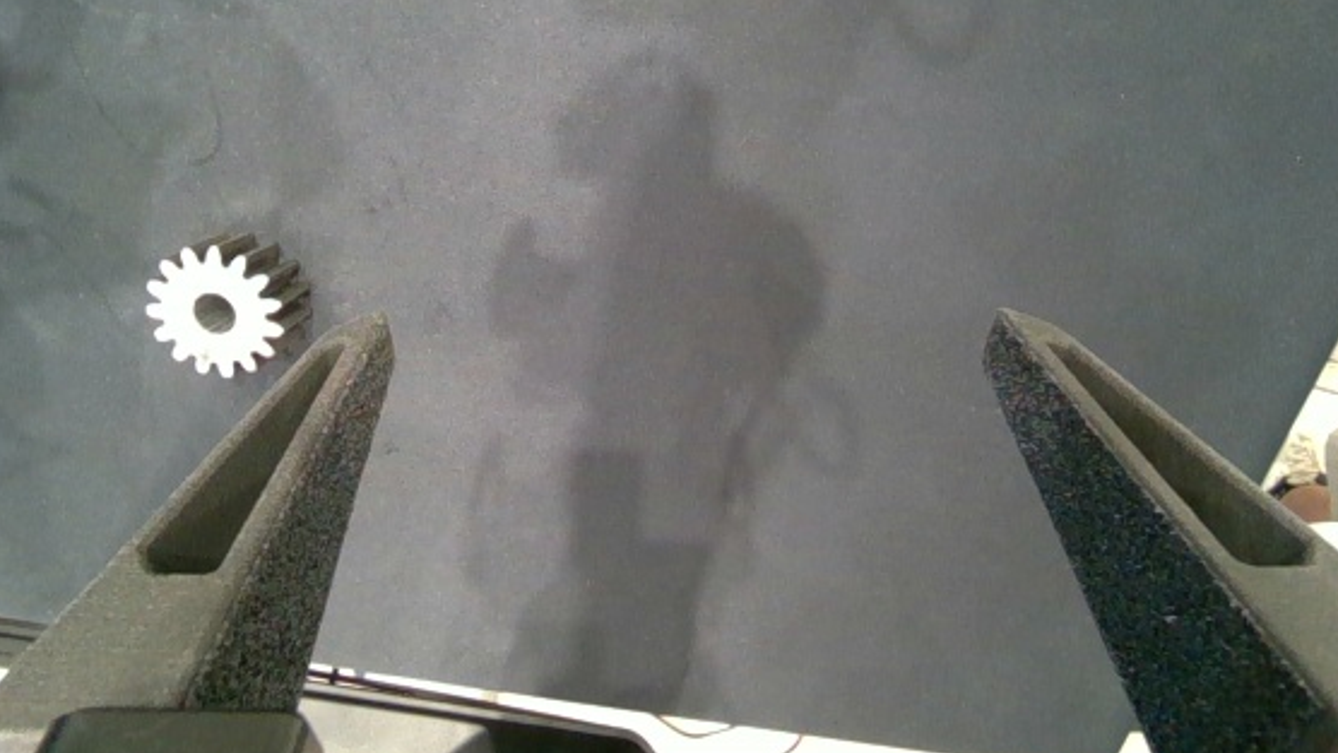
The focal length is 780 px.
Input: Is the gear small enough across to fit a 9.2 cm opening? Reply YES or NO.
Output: YES
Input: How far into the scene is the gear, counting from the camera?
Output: 30.0 cm
